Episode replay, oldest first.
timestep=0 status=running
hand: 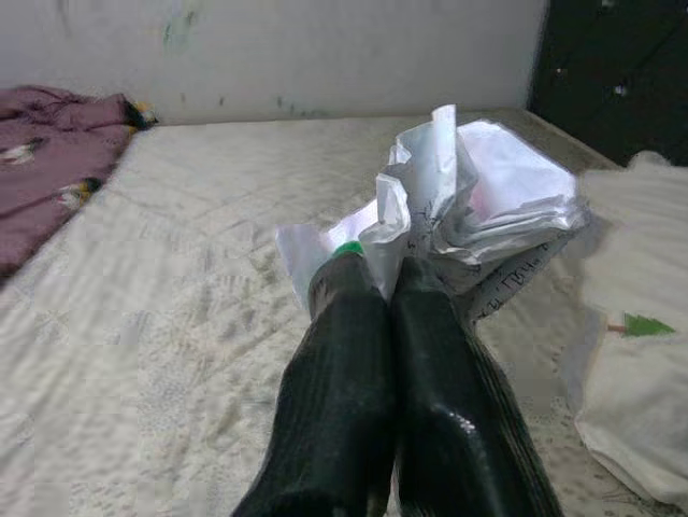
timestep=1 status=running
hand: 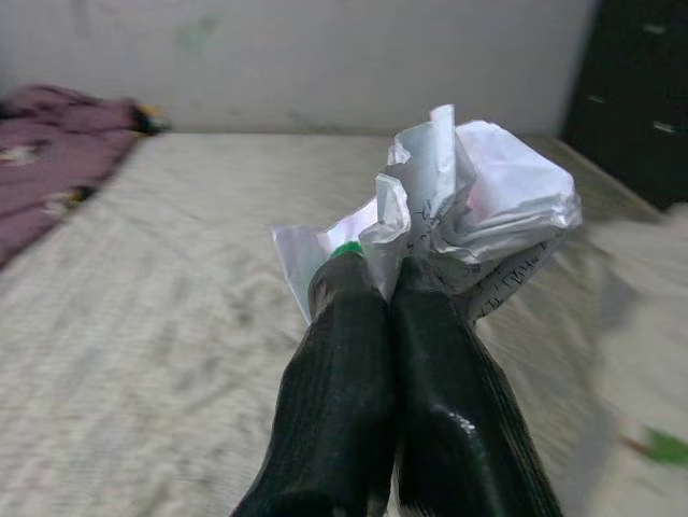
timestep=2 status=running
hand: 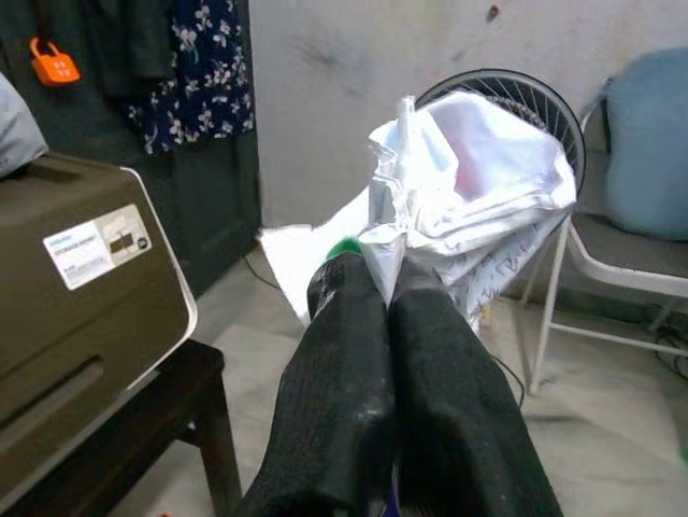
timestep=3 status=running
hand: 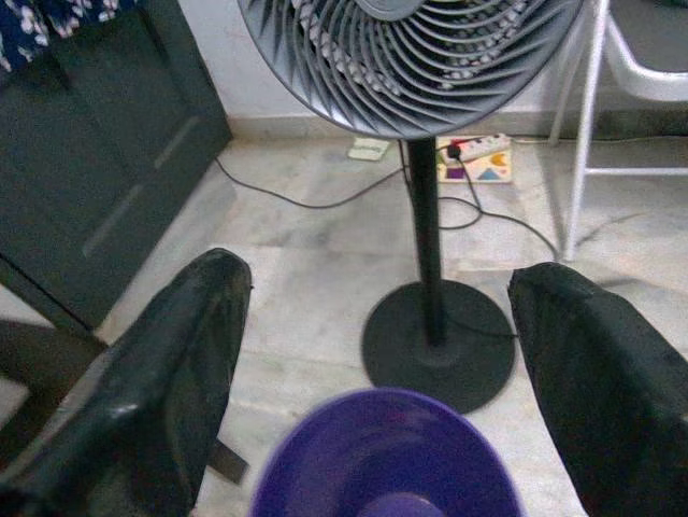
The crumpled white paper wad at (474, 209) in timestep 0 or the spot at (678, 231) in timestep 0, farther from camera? The spot at (678, 231) in timestep 0
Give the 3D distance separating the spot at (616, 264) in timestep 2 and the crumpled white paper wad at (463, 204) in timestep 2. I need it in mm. 998 mm
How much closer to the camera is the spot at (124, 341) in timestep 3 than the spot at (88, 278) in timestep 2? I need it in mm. 335 mm
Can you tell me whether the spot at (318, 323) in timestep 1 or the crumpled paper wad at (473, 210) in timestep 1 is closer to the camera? The spot at (318, 323) in timestep 1
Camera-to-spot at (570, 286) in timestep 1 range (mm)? 736 mm
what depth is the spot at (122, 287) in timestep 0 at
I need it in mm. 713 mm
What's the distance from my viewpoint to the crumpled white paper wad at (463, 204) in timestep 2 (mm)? 108 mm
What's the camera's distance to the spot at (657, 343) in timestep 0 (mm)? 443 mm
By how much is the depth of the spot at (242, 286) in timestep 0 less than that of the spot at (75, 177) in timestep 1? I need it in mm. 265 mm
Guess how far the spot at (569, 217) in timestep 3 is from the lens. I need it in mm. 881 mm
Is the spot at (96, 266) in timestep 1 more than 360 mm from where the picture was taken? Yes
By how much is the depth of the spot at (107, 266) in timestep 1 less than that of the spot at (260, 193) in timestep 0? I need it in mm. 224 mm
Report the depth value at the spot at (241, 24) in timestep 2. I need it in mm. 1194 mm
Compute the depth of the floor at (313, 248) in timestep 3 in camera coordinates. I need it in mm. 1058 mm
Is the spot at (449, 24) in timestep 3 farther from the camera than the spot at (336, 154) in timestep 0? No
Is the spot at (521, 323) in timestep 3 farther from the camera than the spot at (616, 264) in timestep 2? No
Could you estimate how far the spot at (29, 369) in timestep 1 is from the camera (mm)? 564 mm
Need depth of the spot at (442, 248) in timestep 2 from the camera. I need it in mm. 103 mm
